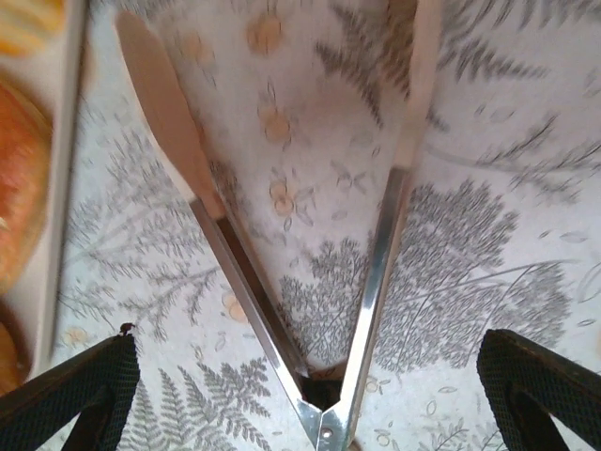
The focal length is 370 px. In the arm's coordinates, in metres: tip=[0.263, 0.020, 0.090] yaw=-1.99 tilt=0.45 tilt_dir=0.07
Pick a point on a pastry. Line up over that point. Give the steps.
Pastry: pixel (23, 126)
Spot straight below the gripper: (347, 282)
Gap right in the image ≈ -0.159 m
Gap up in the image ≈ 0.080 m
Image right, in the arm's axes = (cos(yaw), sin(yaw)) = (cos(-1.99), sin(-1.99)) = (-0.407, -0.913)
Image up, in the arm's axes = (-sin(yaw), cos(yaw)) = (0.913, -0.407)
Move = gap right × image right + gap up × image up = -0.159 × (-0.407, -0.913) + 0.080 × (0.913, -0.407) = (0.138, 0.113) m
Goal = tip + move = (0.263, 0.020) + (0.138, 0.113) = (0.401, 0.133) m
Length of the move = √(0.138² + 0.113²) = 0.178 m
Lined up already (within 0.02 m)? 0.178 ≥ 0.02, so no
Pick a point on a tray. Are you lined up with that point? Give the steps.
Tray: pixel (44, 77)
Spot straight below the gripper: (347, 282)
Gap right in the image ≈ -0.163 m
Gap up in the image ≈ 0.110 m
Image right, in the arm's axes = (cos(yaw), sin(yaw)) = (cos(-1.99), sin(-1.99)) = (-0.407, -0.913)
Image up, in the arm's axes = (-sin(yaw), cos(yaw)) = (0.913, -0.407)
Move = gap right × image right + gap up × image up = -0.163 × (-0.407, -0.913) + 0.110 × (0.913, -0.407) = (0.167, 0.104) m
Goal = tip + move = (0.263, 0.020) + (0.167, 0.104) = (0.430, 0.124) m
Length of the move = √(0.167² + 0.104²) = 0.197 m
Lined up (within 0.02 m)? 0.197 ≥ 0.02, so no
